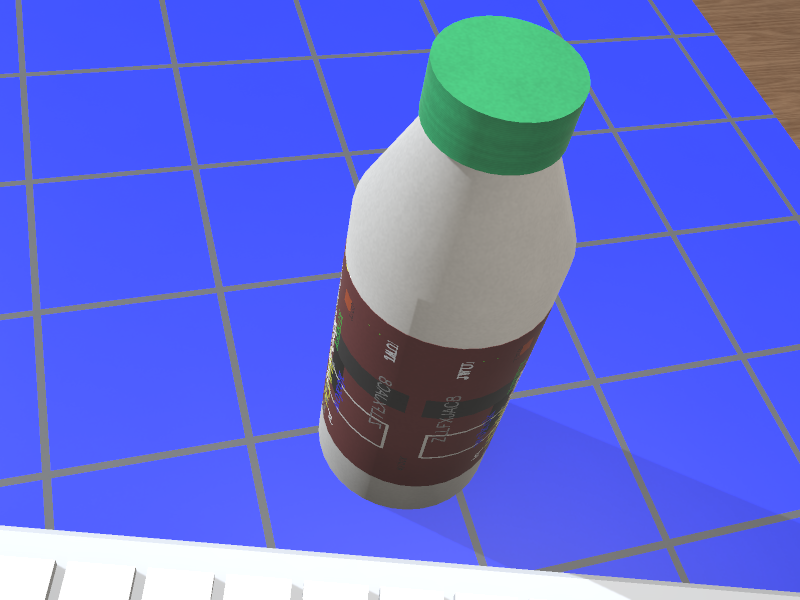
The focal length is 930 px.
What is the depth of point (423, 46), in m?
0.39
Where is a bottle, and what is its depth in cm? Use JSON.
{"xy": [452, 263], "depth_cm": 18.2}
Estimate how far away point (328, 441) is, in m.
0.26
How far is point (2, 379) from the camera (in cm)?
26.9
